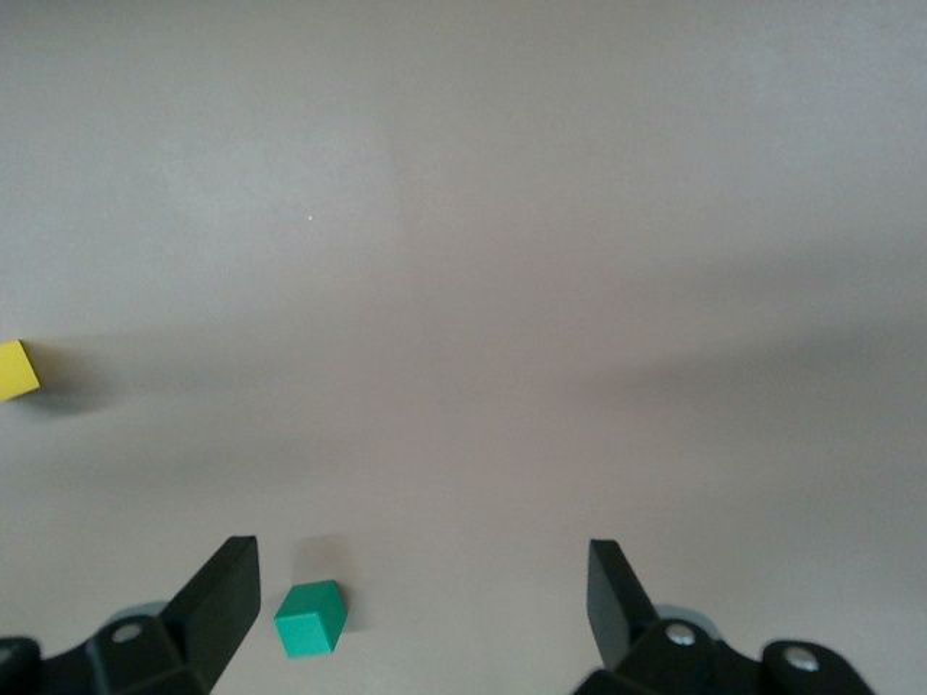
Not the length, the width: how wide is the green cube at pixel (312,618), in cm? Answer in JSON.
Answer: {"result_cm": 7.0}
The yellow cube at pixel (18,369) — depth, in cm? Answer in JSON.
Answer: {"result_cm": 53.1}
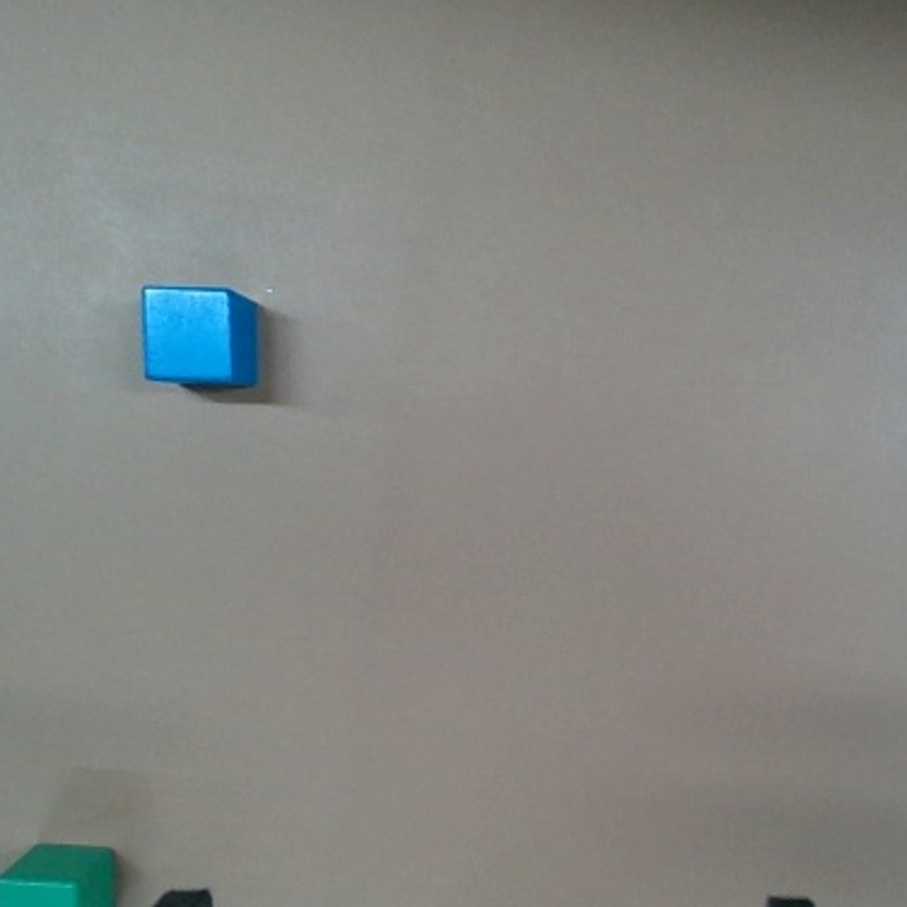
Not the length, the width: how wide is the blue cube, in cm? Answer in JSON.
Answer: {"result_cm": 6.4}
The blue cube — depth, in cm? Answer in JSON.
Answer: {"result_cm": 50.6}
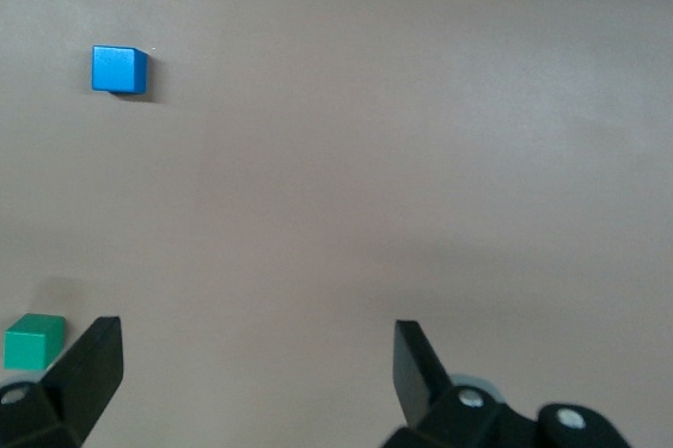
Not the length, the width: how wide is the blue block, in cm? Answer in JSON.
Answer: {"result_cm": 6.3}
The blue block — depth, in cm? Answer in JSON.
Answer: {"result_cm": 52.1}
